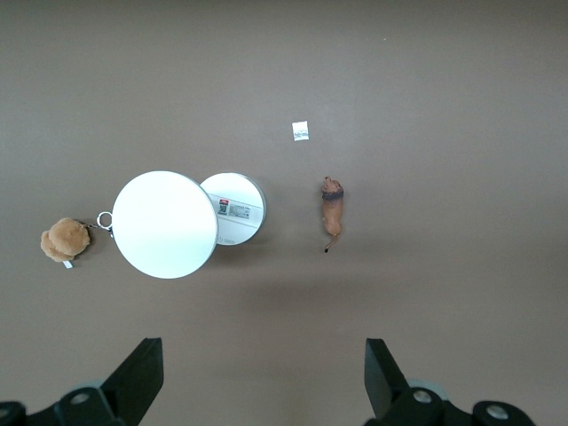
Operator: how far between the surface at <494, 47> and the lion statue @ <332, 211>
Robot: 36.1 centimetres
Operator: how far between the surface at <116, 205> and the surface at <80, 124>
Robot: 30.9 centimetres
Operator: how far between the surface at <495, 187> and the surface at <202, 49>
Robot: 52.8 centimetres
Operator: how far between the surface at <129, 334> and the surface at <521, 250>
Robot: 70.2 centimetres
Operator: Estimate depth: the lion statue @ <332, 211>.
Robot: 53.1 centimetres
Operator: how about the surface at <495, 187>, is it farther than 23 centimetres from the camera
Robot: Yes
